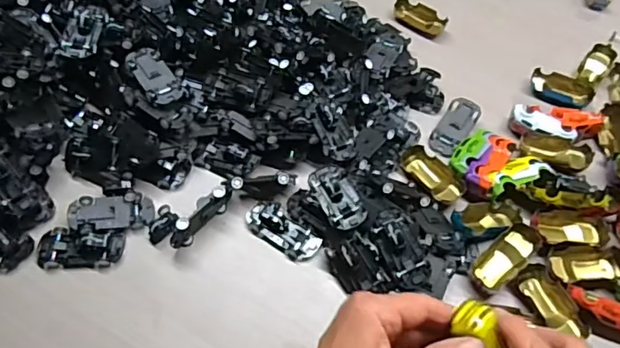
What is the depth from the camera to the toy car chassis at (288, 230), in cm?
44.2
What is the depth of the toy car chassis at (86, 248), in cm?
42.2
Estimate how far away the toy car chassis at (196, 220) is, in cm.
43.6
